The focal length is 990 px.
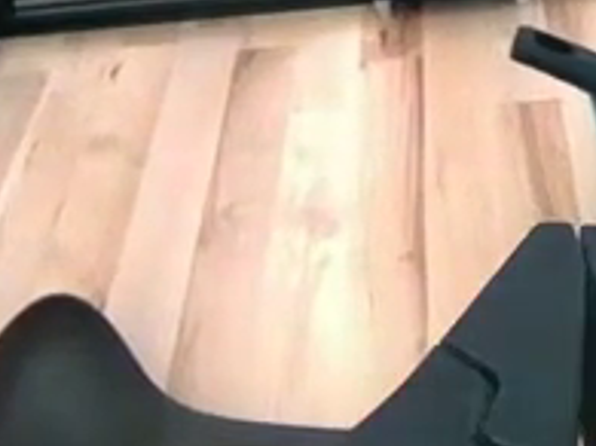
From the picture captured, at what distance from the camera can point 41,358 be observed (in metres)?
0.529

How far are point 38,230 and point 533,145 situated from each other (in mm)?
315

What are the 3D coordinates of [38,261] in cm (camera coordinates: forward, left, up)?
(64.6, 15.2, -2.1)

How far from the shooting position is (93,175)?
0.692m

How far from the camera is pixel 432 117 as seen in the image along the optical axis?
0.662 m

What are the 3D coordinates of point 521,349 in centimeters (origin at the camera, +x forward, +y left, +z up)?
(7.4, -1.7, -0.9)

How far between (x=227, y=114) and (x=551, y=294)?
0.632m

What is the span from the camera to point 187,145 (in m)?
0.692

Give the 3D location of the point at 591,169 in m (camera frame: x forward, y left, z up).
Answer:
(0.601, -0.183, 0.032)

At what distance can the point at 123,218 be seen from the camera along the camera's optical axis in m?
0.658

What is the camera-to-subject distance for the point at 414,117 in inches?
26.20

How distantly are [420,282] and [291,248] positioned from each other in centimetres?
8.4

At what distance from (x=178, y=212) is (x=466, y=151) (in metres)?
0.184

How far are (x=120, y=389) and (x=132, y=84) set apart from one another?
0.949 ft

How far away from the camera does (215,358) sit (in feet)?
1.863

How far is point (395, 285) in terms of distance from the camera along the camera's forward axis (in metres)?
0.574

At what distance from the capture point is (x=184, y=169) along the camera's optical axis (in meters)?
0.676
